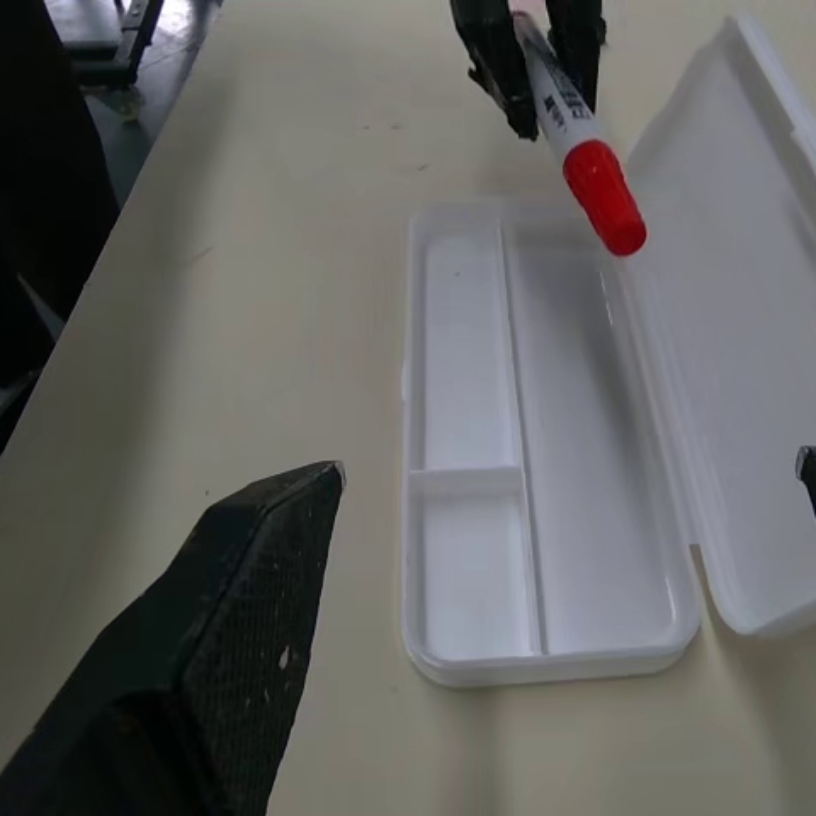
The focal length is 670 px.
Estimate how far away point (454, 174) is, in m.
0.318
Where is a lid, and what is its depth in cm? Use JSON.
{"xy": [787, 335], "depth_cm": 18.1}
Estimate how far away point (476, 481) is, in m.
0.223
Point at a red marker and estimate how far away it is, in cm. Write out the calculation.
Position in the image: (592, 169)
Edge pixels: (552, 144), (596, 122)
Apparent size = √((596 − 552)² + (144 − 122)²) = 49 px
Real size ≈ 1.2 cm
Depth = focal length × real size ÷ apparent size = 670 × 1.2 ÷ 49 = 16.4 cm
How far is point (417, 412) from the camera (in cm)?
23.8
